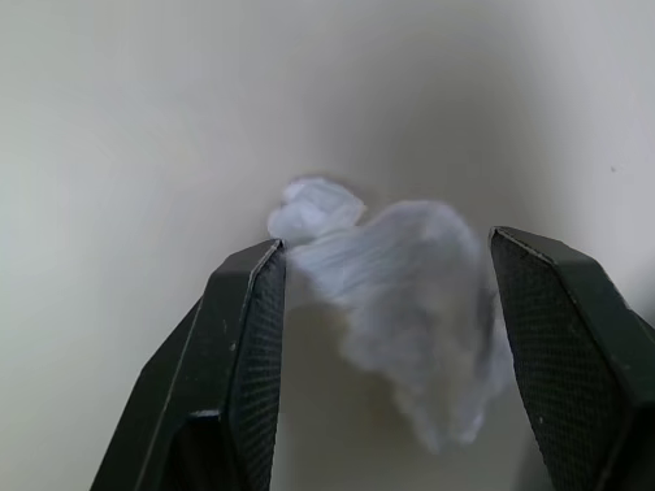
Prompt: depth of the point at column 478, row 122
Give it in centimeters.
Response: Approx. 12.4 centimeters

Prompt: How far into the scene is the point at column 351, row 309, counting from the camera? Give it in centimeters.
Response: Approx. 10.5 centimeters

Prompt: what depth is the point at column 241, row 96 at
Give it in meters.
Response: Approx. 0.106 meters

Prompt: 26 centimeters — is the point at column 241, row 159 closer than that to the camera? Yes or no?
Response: Yes

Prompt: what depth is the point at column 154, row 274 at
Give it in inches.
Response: Approx. 3.9 inches

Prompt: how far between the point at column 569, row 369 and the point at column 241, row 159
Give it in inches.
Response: Approx. 2.8 inches

